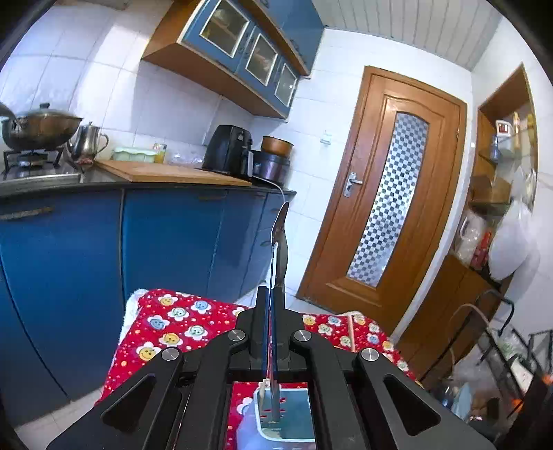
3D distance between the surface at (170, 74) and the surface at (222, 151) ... 0.56 m
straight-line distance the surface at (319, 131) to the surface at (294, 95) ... 0.38 m
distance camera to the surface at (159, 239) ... 0.63 m
